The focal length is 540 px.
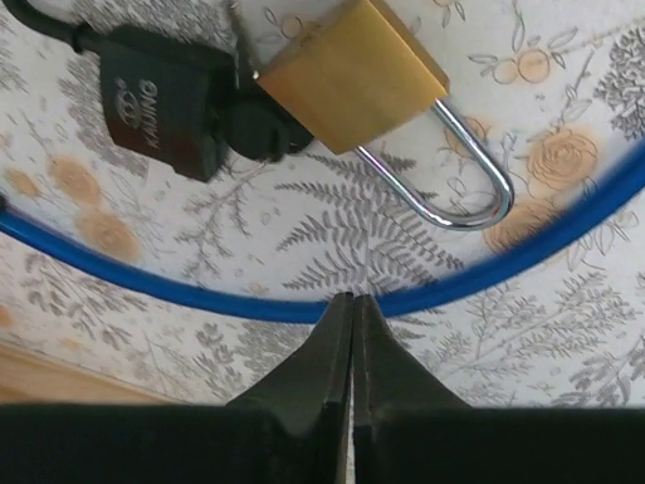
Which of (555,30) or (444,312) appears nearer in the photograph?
(555,30)

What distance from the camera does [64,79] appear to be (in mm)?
257

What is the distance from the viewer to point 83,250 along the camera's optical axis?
34.3 cm

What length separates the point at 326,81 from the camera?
193 mm

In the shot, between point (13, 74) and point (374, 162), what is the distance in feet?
0.580

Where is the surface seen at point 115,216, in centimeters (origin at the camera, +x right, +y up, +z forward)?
(-11.7, 1.5, 31.7)

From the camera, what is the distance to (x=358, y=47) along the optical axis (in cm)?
18.1

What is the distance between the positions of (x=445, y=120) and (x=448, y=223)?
0.177 feet

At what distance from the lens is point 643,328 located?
0.260 metres

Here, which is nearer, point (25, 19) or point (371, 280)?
point (25, 19)

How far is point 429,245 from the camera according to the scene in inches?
10.35

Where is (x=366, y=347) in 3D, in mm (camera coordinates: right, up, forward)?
(8, -20, 101)

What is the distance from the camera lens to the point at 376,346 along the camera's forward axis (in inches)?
3.99

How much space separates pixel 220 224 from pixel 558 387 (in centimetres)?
21.6

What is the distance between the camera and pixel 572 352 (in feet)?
0.937

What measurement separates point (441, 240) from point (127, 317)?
0.787ft

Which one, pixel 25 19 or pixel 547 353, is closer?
pixel 25 19

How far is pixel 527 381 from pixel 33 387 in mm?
379

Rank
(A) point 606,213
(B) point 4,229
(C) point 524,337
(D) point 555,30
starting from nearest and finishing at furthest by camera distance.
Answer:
(D) point 555,30
(A) point 606,213
(C) point 524,337
(B) point 4,229

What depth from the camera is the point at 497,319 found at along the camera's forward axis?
0.285 meters

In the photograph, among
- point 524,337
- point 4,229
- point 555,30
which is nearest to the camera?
point 555,30

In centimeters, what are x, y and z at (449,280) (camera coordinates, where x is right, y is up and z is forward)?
(6.5, -2.0, 27.3)

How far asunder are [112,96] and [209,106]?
1.64 inches
